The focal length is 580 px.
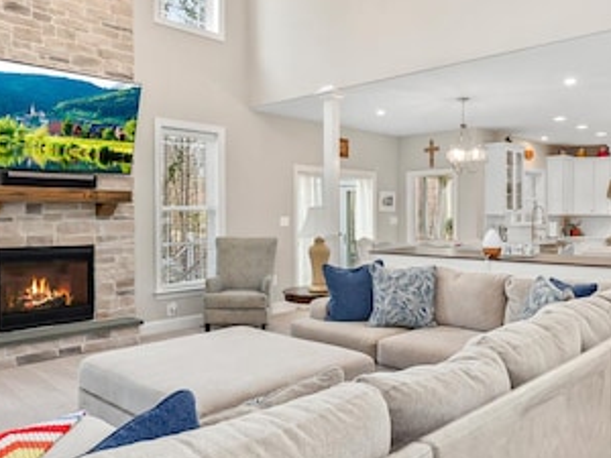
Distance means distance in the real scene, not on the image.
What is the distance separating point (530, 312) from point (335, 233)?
2.90 m

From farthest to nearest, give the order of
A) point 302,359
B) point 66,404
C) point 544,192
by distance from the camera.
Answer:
point 544,192, point 66,404, point 302,359

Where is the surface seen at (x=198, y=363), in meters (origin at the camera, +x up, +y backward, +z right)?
(-0.68, -3.02, -0.55)

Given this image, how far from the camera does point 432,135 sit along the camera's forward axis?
28.7 feet

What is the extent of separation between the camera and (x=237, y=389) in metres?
2.65

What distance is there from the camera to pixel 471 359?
171cm

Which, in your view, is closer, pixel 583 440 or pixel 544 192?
pixel 583 440

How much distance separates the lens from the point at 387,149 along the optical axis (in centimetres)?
901

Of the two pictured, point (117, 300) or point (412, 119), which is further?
point (412, 119)

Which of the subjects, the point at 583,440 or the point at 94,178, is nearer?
the point at 583,440

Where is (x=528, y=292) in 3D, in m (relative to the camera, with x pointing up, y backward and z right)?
(-0.37, -3.58, 1.36)

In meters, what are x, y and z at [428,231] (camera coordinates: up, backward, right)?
(0.00, -9.03, 1.91)

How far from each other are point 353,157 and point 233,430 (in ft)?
24.5

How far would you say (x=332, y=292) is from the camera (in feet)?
14.0

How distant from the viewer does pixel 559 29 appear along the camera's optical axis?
4.14 m

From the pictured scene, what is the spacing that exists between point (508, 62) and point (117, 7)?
3711 mm

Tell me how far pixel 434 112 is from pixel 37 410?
17.7 ft

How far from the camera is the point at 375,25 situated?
17.6 feet

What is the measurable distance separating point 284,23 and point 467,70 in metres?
2.26

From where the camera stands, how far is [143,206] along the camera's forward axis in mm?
5900

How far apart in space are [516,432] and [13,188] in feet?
14.6

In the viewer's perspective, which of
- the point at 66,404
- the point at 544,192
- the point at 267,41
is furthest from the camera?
the point at 544,192

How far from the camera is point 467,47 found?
15.3ft
